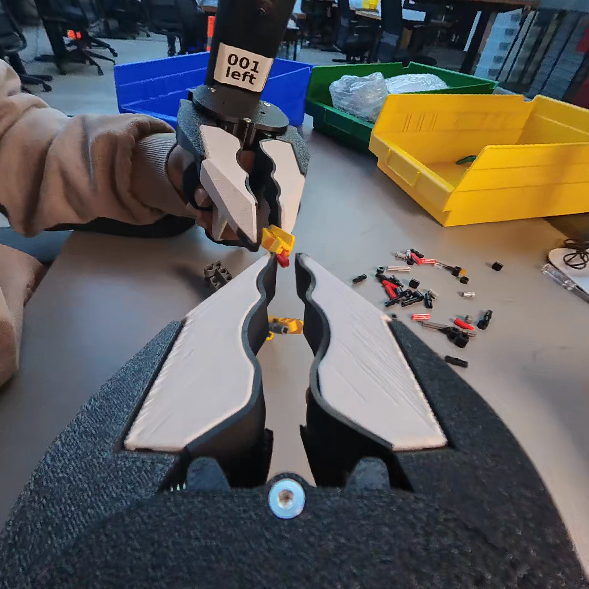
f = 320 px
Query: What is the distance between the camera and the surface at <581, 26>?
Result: It's about 3683 mm away.
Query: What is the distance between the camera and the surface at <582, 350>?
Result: It's about 270 mm away.
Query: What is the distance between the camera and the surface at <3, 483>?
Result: It's about 172 mm away.
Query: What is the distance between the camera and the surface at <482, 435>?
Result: It's about 66 mm away.
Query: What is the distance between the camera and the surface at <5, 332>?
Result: It's about 205 mm away.
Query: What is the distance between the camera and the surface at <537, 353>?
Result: It's about 265 mm away.
